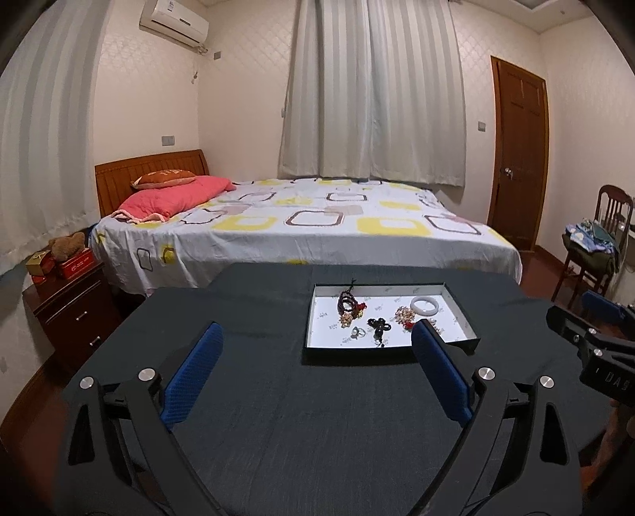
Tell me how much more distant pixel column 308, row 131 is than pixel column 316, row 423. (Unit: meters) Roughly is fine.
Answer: 1.6
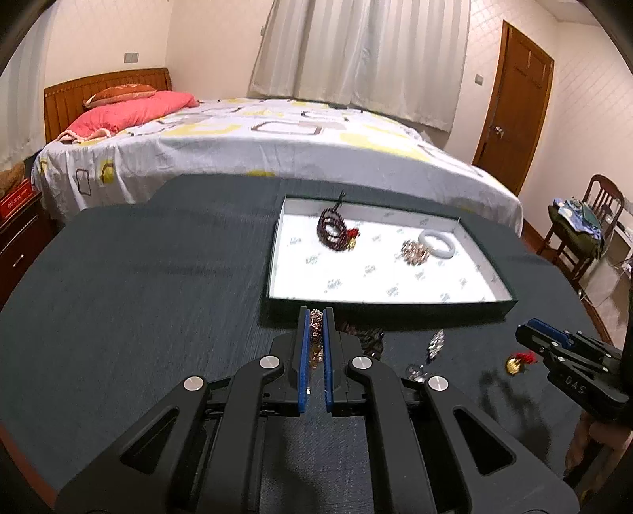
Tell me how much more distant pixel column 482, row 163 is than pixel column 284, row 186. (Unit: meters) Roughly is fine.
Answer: 1.3
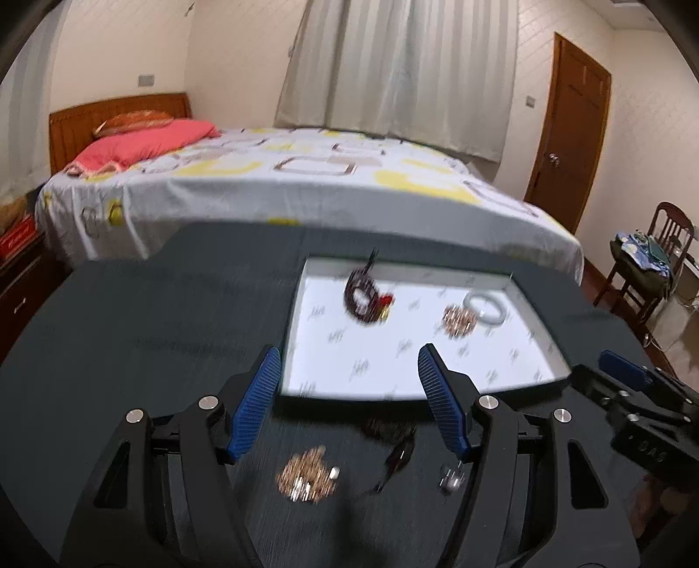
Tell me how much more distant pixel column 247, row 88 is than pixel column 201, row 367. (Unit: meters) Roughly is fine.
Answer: 1.3
